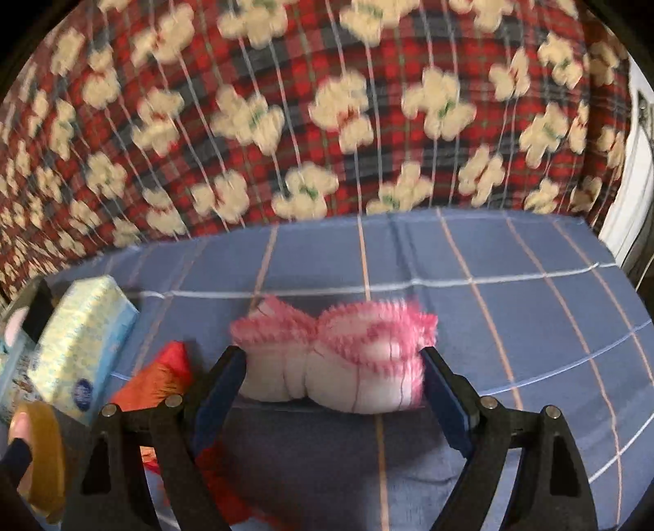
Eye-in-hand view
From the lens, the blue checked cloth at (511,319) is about 14.9 centimetres away.
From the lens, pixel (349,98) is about 18.6 centimetres away.
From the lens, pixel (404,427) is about 11.3 centimetres away.
